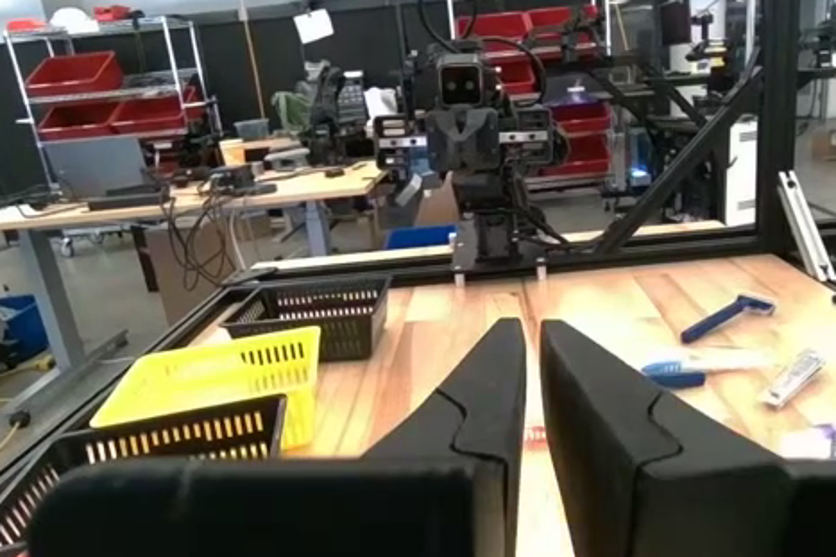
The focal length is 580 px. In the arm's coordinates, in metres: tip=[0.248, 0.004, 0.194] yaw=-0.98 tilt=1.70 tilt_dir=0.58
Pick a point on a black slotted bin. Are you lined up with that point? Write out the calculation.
Black slotted bin: pixel (233, 432)
Where the gripper would land if lowered vertically: below the picture
Gap right in the picture ~ -0.196 m
Gap up in the picture ~ 0.262 m
Picture right, in the arm's axes = (cos(yaw), sin(yaw)) = (cos(-0.98), sin(-0.98)) = (0.557, -0.830)
Picture up, in the arm's axes = (-sin(yaw), cos(yaw)) = (0.830, 0.557)
Move = gap right * picture right + gap up * picture up = -0.196 * (0.557, -0.830) + 0.262 * (0.830, 0.557) = (0.108, 0.309) m
New position = tip + move = (0.248, 0.004) + (0.108, 0.309) = (0.356, 0.313) m
Length of the move = sqrt(0.108**2 + 0.309**2) = 0.327 m
Lined up (within 0.02 m)? 0.327 >= 0.02, so no
